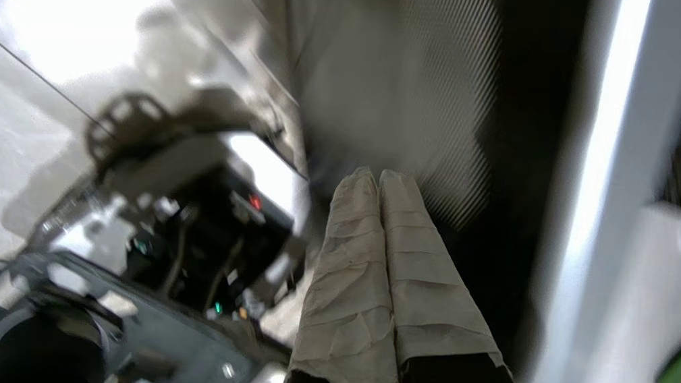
Question: Find the distance between the point at (401,195) and the camera.
[1] 4.3 inches [2] 8.6 inches
Answer: 1

Question: Which is nearest the camera out of the point at (378,203) and the point at (28,170)?
[1] the point at (378,203) [2] the point at (28,170)
Answer: 1

Question: What depth would a depth sensor at the camera report for the point at (361,203)?
[1] 4.2 inches [2] 2.0 inches
Answer: 1

